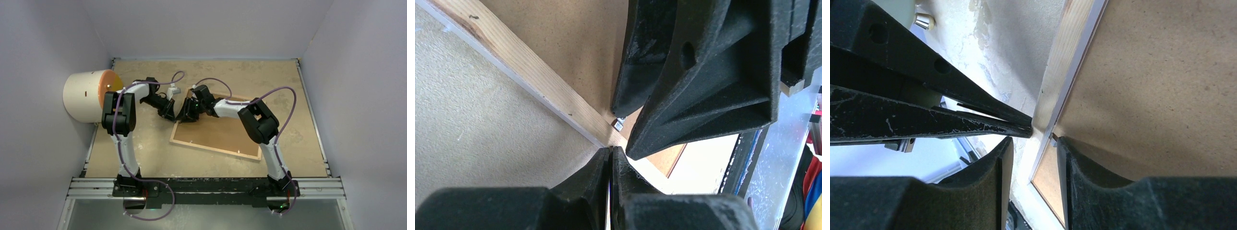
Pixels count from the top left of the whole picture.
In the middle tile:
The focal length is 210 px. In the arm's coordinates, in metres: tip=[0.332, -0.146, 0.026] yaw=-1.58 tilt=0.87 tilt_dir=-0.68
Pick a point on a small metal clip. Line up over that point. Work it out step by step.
Small metal clip: pixel (619, 125)
Going straight down, the gripper lands at: (598, 145)
Gap right in the picture ≈ 0.014 m
Gap up in the picture ≈ 0.015 m
Picture right, in the arm's axes = (cos(yaw), sin(yaw)) = (cos(-1.58), sin(-1.58)) = (-0.009, -1.000)
Picture up, in the arm's axes = (-sin(yaw), cos(yaw)) = (1.000, -0.009)
Move = gap right × picture right + gap up × picture up = 0.014 × (-0.009, -1.000) + 0.015 × (1.000, -0.009) = (0.015, -0.014) m
Target = tip + move = (0.332, -0.146) + (0.015, -0.014) = (0.347, -0.160) m
Length of the move = √(0.015² + (-0.014)²) = 0.021 m
Lined up before the move (within 0.02 m)? 0.021 ≥ 0.02, so no
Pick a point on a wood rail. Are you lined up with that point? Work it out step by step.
Wood rail: pixel (535, 76)
Going straight down, the gripper lands at: (598, 145)
Gap right in the picture ≈ -0.049 m
Gap up in the picture ≈ 0.053 m
Picture right, in the arm's axes = (cos(yaw), sin(yaw)) = (cos(-1.58), sin(-1.58)) = (-0.009, -1.000)
Picture up, in the arm's axes = (-sin(yaw), cos(yaw)) = (1.000, -0.009)
Move = gap right × picture right + gap up × picture up = -0.049 × (-0.009, -1.000) + 0.053 × (1.000, -0.009) = (0.053, 0.049) m
Target = tip + move = (0.332, -0.146) + (0.053, 0.049) = (0.385, -0.097) m
Length of the move = √(0.053² + 0.049²) = 0.072 m
Lined up (within 0.02 m)? 0.072 ≥ 0.02, so no
